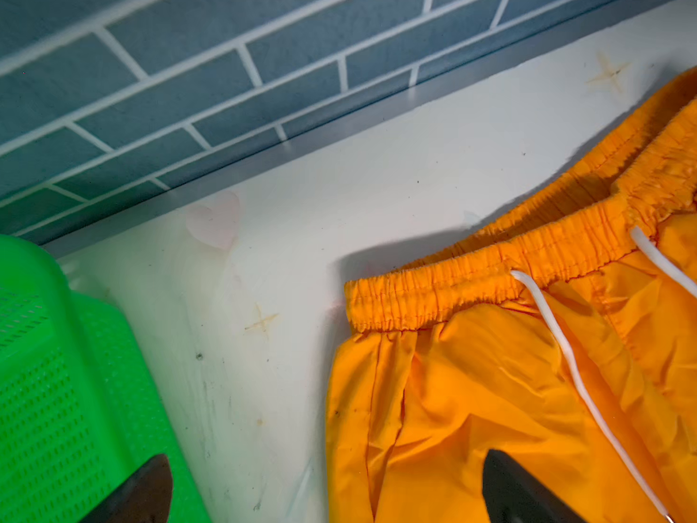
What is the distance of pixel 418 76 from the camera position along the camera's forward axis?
0.28 m

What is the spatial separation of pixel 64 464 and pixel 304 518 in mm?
210

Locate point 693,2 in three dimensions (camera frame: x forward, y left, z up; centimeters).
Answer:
(28.0, -26.4, 18.6)

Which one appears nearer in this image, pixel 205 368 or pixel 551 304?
pixel 551 304

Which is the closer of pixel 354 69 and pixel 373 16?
pixel 373 16

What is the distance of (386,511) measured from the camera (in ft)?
0.66

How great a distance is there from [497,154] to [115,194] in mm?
316

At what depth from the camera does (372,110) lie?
0.29 m

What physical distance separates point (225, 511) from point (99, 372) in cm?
14.2

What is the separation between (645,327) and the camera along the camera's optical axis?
0.717 ft

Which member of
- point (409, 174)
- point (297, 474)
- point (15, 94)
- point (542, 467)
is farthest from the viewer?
point (409, 174)

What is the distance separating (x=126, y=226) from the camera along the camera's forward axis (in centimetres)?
27.9

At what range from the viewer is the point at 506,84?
0.922ft

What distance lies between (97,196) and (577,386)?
379 millimetres

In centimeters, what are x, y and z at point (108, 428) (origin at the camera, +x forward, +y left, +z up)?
(16.4, 13.5, -8.7)

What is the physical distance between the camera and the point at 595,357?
212 millimetres

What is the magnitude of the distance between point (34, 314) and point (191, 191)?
0.16 meters

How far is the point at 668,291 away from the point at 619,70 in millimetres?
166

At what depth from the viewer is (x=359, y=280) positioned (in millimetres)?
240

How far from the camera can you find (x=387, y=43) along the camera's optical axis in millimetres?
236

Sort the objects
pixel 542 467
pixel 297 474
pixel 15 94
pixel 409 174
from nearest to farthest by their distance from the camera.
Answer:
pixel 15 94 < pixel 542 467 < pixel 297 474 < pixel 409 174

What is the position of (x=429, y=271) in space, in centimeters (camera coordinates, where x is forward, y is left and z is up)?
(23.2, -5.6, -0.8)
